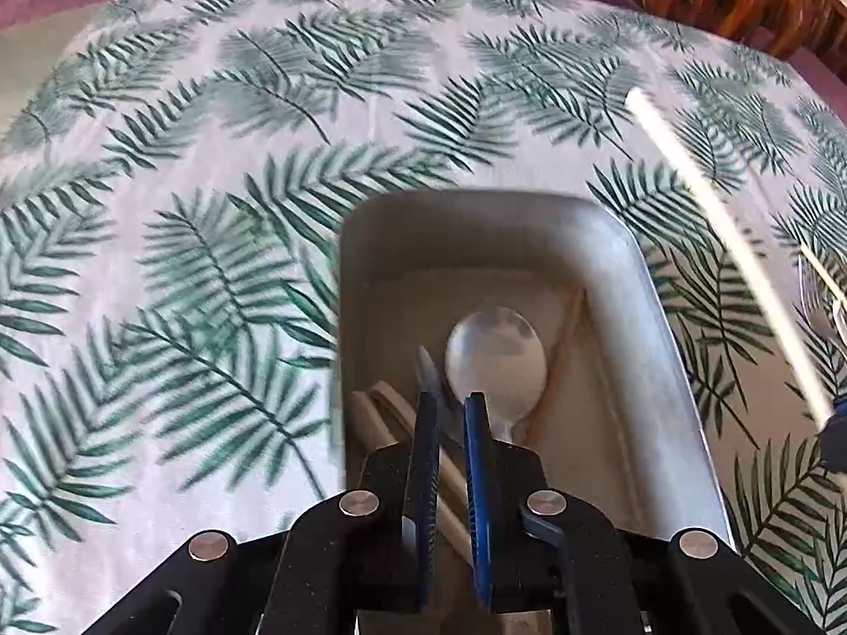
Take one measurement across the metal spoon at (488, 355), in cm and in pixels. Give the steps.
Actual size ~ 4.6 cm
Opposite edges: (458, 323), (535, 404)
Size in pixels = sqrt((535 - 458)**2 + (404 - 323)**2) = 112 px
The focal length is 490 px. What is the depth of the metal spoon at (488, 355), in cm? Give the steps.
Distance from the camera = focal length * actual size / size in pixels = 490 * 4.6 / 112 = 20.1 cm
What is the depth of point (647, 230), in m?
0.278
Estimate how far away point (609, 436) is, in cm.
19.9
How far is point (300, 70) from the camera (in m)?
0.323
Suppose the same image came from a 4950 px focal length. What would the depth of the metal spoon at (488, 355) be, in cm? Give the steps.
Distance from the camera = focal length * actual size / size in pixels = 4950 * 4.6 / 112 = 203.3 cm
